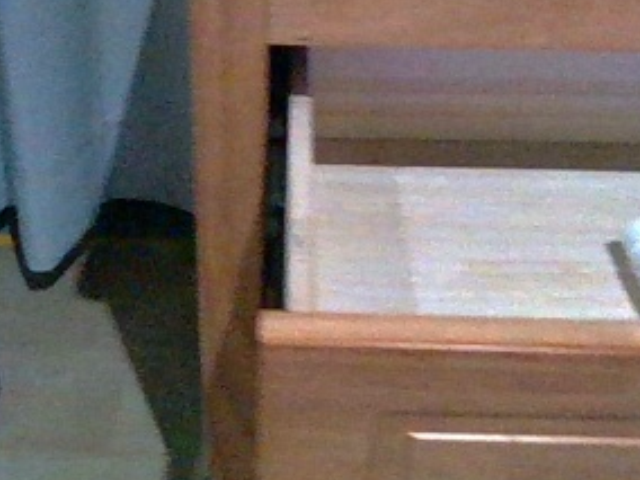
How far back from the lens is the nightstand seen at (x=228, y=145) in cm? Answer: 41 centimetres.
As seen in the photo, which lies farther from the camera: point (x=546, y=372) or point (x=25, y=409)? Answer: Point (x=25, y=409).
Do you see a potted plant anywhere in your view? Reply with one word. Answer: No
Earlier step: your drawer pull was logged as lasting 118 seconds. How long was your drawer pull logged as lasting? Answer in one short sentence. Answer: It was logged as lasting 118 seconds.
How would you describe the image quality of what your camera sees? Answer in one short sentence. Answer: The image is grainy and rather blurry.
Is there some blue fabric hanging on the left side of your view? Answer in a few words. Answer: Yes, on the left side.
